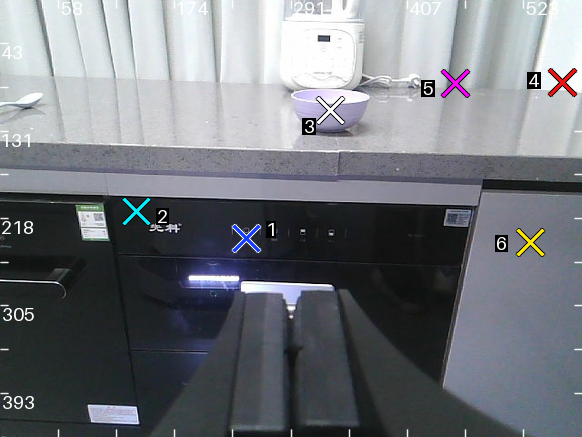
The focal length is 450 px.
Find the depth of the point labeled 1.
76.4 cm.
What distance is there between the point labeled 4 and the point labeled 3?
87.5 cm.
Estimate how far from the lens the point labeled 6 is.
74.0 cm.
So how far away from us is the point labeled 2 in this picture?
74.9 cm.
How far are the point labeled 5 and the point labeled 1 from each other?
83.6 cm.
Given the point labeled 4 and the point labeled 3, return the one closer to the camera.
The point labeled 3.
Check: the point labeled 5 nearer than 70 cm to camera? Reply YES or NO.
NO.
